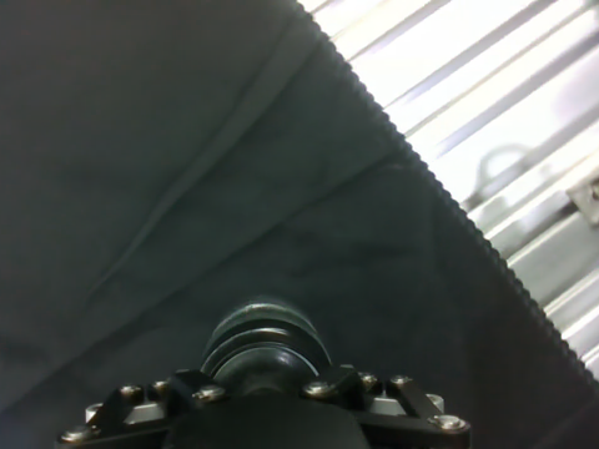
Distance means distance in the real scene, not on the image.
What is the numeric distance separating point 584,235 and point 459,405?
5.35 inches

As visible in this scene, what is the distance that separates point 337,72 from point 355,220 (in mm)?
95

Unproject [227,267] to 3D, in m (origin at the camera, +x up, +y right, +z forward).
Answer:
(-0.027, -0.045, 0.353)

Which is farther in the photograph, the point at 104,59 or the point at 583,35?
the point at 583,35

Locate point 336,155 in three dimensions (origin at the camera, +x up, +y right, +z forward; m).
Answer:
(0.044, 0.023, 0.361)

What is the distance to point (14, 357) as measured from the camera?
341 mm

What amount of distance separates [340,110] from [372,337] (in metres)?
0.146

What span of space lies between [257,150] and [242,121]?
2.1 cm

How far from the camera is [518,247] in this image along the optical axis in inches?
14.53

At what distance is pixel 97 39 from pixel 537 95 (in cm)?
28.5

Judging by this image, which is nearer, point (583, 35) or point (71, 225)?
point (71, 225)

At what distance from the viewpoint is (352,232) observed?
36.0 centimetres

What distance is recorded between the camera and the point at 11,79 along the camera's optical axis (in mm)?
347

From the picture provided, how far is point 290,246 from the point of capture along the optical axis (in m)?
0.357

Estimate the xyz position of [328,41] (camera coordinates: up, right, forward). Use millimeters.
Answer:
(118, 19, 363)

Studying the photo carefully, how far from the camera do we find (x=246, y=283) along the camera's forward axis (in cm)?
35.4

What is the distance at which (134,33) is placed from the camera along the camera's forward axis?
13.94 inches

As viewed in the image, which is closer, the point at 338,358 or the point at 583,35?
the point at 338,358

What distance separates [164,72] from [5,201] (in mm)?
127

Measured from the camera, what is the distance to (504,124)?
1.221 ft

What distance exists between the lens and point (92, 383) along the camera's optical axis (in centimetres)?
34.4
